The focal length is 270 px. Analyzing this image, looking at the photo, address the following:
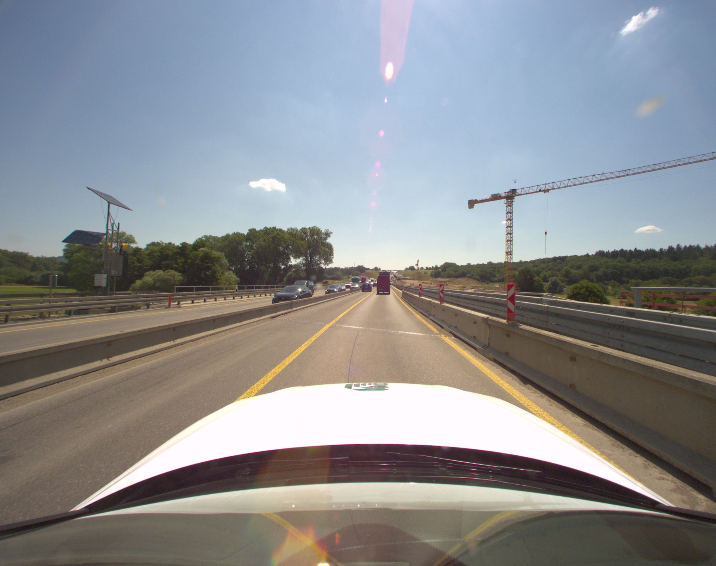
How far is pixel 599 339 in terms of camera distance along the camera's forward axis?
154 inches

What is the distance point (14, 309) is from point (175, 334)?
8.89 metres

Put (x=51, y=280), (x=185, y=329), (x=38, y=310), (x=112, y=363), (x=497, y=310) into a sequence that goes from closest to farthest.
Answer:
(x=112, y=363) < (x=185, y=329) < (x=497, y=310) < (x=38, y=310) < (x=51, y=280)

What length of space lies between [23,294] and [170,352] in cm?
1179

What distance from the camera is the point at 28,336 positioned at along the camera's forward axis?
306 inches

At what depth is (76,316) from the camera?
11.6m

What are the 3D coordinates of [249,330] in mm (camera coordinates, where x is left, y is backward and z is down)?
(3584, -8465, 1545)

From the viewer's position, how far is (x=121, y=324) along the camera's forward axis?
10.1 meters

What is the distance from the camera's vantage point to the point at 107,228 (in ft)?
46.2

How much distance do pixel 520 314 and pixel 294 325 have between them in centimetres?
705

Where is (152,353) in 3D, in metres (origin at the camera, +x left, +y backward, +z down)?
(4.44, -5.66, 1.50)

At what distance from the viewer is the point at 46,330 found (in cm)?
863

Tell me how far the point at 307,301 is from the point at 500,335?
13.9m

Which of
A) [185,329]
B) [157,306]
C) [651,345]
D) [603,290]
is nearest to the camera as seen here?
[651,345]

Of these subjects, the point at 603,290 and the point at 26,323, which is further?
the point at 603,290

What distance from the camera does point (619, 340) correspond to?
11.8ft

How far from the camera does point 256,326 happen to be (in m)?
9.49

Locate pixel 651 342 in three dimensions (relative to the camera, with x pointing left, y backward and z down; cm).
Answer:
(-340, -315, 71)

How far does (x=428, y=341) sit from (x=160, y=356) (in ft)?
20.1

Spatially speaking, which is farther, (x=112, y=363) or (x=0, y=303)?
(x=0, y=303)

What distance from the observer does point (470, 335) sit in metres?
6.66

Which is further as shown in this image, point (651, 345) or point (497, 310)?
point (497, 310)

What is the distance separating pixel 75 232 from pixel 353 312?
570 inches
